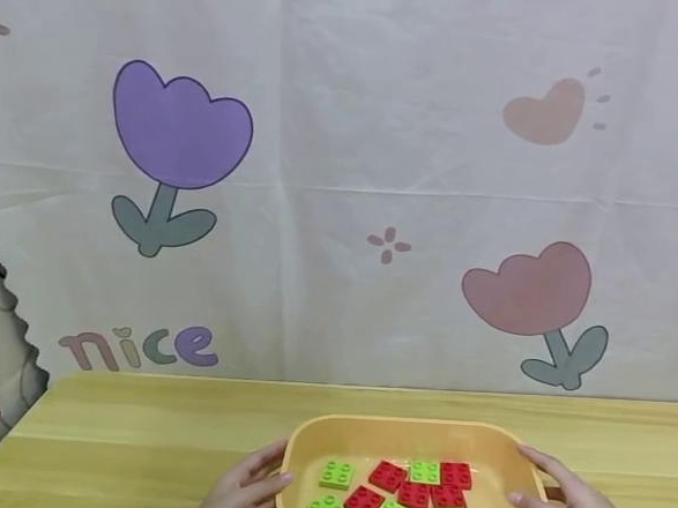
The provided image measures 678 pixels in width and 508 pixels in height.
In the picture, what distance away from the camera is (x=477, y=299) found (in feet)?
2.114

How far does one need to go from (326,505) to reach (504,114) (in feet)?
1.548

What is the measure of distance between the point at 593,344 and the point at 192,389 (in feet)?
1.698

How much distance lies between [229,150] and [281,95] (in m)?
0.081

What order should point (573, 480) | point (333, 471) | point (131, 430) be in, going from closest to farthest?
point (573, 480) < point (333, 471) < point (131, 430)

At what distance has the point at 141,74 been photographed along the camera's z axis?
55.5cm

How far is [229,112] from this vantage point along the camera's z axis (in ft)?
1.845

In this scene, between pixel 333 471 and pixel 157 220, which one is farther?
pixel 157 220

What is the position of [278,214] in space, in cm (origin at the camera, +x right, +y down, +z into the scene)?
(-6.8, -4.8, 61.5)

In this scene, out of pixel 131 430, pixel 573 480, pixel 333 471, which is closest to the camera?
pixel 573 480

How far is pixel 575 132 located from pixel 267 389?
48.9 cm

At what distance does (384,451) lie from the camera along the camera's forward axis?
0.565 metres

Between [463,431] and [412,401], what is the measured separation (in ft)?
0.347

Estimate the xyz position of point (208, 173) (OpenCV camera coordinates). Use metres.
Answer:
(-0.139, -0.093, 0.590)

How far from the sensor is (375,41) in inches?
21.05

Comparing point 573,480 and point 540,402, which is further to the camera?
point 540,402

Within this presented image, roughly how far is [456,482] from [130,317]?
450 mm

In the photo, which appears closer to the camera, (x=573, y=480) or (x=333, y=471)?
(x=573, y=480)

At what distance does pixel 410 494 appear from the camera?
20.30 inches

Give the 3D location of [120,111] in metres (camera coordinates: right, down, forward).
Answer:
(-0.220, -0.158, 0.570)

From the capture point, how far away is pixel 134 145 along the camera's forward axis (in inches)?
22.94

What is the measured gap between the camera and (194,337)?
690 mm

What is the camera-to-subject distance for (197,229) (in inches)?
24.59
